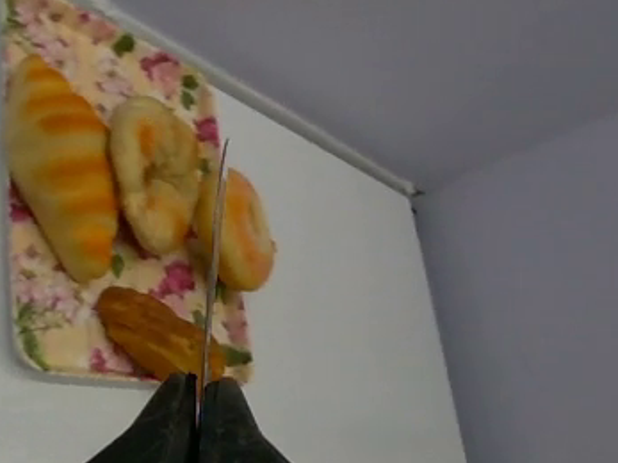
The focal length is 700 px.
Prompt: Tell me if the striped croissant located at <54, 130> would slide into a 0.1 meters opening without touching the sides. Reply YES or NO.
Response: YES

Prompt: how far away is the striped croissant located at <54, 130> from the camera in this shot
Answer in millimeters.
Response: 426 millimeters

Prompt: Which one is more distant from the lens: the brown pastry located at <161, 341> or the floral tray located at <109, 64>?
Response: The floral tray

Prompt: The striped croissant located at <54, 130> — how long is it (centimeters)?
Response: 14.3 centimeters

